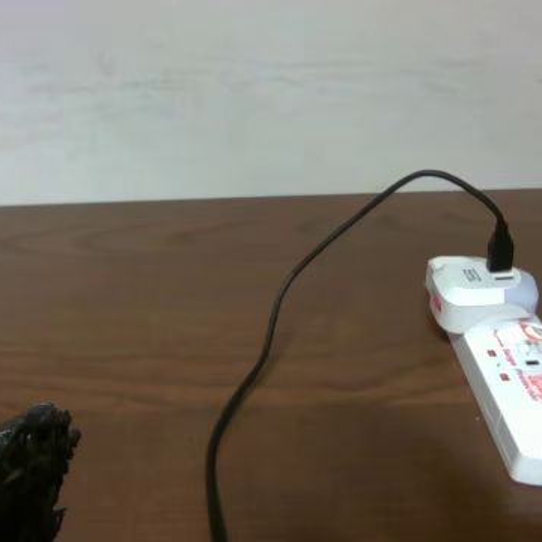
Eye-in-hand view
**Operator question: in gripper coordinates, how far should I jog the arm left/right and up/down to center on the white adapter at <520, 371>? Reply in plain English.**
The in-plane displacement from the gripper axis to the white adapter at <520, 371> amounts to 5.4 in right and 4.5 in down.

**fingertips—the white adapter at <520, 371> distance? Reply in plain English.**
The white adapter at <520, 371> sits 10.0 in from the gripper's fingertips.

